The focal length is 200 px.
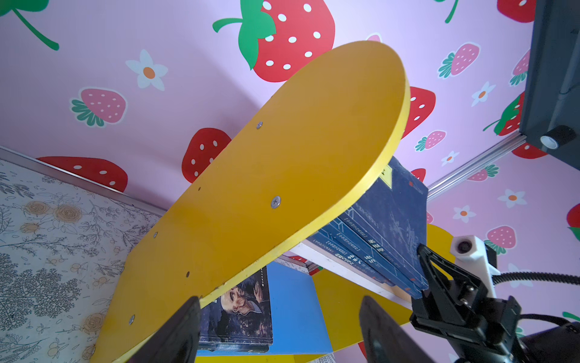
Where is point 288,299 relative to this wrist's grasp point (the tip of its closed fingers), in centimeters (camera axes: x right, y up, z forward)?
(1.9, -21.3, 43.5)

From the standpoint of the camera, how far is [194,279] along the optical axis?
0.207 m

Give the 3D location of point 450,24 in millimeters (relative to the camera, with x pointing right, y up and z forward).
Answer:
(359, 330, 430)

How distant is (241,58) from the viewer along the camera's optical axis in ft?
1.275

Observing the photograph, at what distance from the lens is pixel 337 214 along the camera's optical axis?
0.438ft

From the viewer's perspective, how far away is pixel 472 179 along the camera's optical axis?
759mm

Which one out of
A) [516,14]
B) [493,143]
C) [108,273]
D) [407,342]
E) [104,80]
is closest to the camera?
[407,342]

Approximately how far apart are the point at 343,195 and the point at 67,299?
1.546 ft

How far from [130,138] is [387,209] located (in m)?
0.508

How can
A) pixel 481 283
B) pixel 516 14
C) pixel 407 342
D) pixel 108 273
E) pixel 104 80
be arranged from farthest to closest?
pixel 516 14 > pixel 108 273 > pixel 104 80 > pixel 481 283 > pixel 407 342

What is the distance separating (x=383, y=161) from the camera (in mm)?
126

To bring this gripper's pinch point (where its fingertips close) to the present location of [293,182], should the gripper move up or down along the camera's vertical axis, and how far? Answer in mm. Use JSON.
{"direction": "up", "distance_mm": 57}

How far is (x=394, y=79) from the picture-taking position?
14.2 centimetres

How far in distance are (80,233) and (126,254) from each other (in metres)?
0.088

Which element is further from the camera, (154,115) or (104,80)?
(154,115)

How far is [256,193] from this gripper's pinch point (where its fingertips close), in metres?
0.115

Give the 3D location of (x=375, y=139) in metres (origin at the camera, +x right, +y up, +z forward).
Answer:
(0.061, 0.031, 0.130)

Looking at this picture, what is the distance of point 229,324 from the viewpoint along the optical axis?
32.1 centimetres

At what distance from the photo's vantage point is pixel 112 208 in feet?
1.517

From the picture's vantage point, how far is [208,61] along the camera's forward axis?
0.379m

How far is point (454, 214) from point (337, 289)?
534 mm

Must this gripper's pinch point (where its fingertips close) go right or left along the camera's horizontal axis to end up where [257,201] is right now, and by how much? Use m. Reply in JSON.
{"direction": "left", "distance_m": 0.022}

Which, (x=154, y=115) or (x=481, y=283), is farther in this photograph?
(x=154, y=115)

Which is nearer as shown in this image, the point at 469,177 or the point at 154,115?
the point at 154,115

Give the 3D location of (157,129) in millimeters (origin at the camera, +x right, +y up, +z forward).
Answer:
(-269, 125, 438)

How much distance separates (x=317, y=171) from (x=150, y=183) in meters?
0.518

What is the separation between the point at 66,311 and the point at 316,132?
464 millimetres
